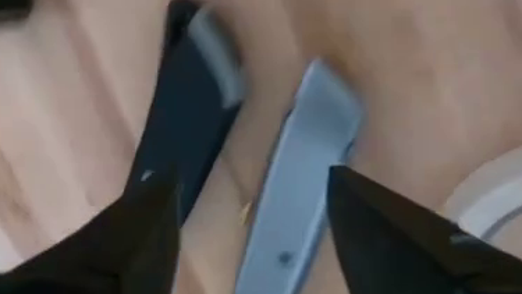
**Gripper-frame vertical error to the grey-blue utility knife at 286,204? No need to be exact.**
You'd move 4 centimetres down.

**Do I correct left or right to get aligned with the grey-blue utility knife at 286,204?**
Right.

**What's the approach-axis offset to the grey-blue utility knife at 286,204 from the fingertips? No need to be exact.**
I'd say 5 centimetres.

